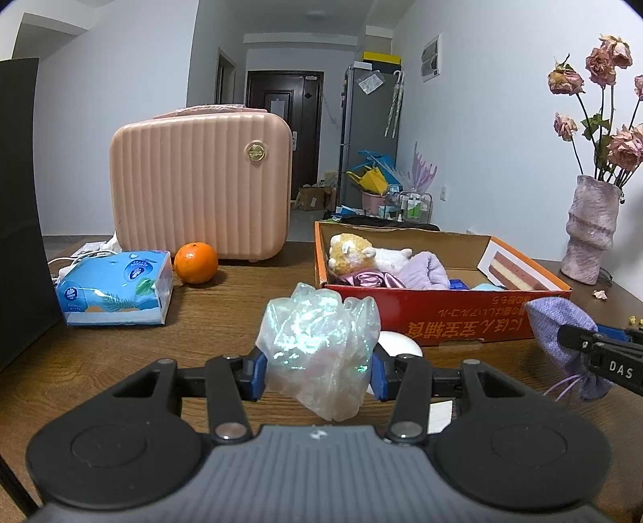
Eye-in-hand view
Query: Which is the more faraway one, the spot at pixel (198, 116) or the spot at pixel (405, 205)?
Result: Of the spot at pixel (198, 116) and the spot at pixel (405, 205), the more distant from the viewpoint is the spot at pixel (405, 205).
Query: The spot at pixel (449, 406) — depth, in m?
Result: The distance from the camera to the spot at pixel (449, 406) is 0.175m.
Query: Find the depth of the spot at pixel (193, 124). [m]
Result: The depth at the spot at pixel (193, 124) is 0.366m.
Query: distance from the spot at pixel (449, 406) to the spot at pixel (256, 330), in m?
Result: As the crow flies, the spot at pixel (449, 406) to the spot at pixel (256, 330) is 0.208m.
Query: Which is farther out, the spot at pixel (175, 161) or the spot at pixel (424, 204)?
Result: Of the spot at pixel (175, 161) and the spot at pixel (424, 204), the more distant from the viewpoint is the spot at pixel (424, 204).
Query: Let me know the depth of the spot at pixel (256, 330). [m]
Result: From the look of it, the spot at pixel (256, 330) is 0.310m from the camera.
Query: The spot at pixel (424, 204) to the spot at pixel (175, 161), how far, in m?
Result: Measured in 3D, the distance from the spot at pixel (424, 204) to the spot at pixel (175, 161) is 1.824m.
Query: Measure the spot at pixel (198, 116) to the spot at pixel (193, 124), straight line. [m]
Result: The spot at pixel (193, 124) lies at a distance from the spot at pixel (198, 116) of about 0.016m.
